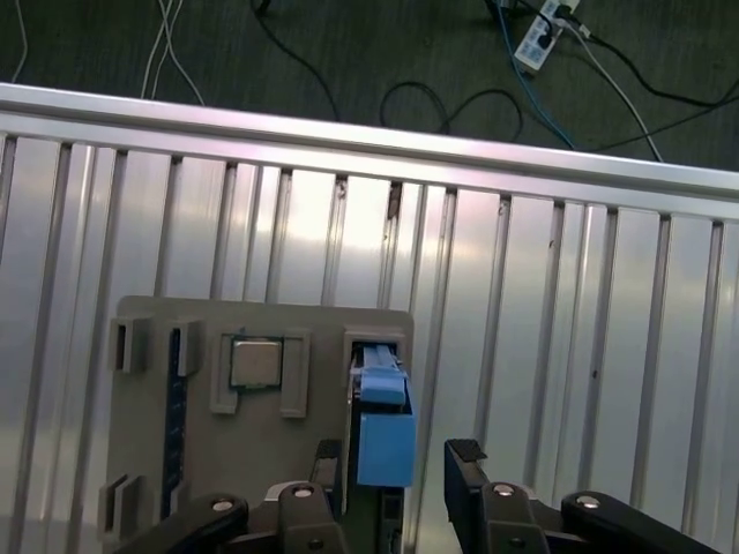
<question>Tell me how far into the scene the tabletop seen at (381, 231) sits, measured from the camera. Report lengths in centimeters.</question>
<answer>33.1 centimeters.</answer>
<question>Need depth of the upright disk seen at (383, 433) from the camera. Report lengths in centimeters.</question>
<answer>16.8 centimeters.</answer>
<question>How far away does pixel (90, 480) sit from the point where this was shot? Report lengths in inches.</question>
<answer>12.7 inches.</answer>
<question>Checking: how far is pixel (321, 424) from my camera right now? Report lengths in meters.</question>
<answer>0.317 meters.</answer>
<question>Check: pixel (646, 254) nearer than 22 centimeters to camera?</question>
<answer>No.</answer>
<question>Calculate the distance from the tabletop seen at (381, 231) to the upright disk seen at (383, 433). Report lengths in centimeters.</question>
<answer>18.7 centimeters.</answer>
